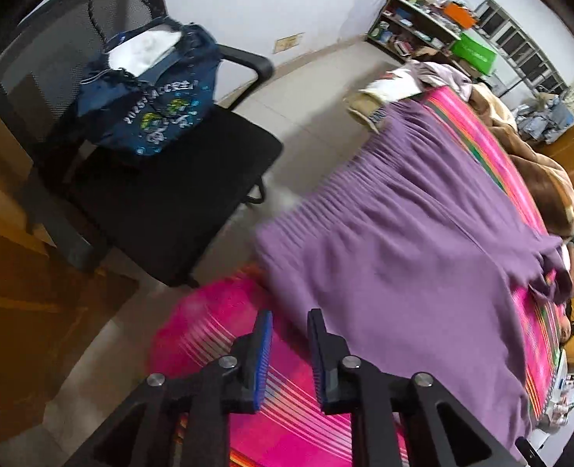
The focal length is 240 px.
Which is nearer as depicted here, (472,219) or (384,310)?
(384,310)

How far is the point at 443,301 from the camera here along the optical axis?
0.613ft

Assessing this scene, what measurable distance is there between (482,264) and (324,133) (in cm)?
106.9

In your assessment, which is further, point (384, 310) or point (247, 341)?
point (384, 310)

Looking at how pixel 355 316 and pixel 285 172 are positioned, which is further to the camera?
pixel 285 172

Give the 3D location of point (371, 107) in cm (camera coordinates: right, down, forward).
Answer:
(27.1, -41.7, 66.8)

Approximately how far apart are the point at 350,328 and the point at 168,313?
78.2cm

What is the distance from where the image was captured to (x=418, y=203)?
20.5cm

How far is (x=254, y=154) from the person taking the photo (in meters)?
0.546

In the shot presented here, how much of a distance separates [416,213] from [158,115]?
49.5cm

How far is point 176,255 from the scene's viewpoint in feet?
1.442

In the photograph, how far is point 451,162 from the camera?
0.804 ft

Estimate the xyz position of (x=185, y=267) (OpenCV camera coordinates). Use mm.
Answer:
(-203, 66, 443)

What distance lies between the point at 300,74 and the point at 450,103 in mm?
1174

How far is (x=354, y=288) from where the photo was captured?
0.173m

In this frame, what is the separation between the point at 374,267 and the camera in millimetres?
179

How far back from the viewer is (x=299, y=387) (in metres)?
0.149
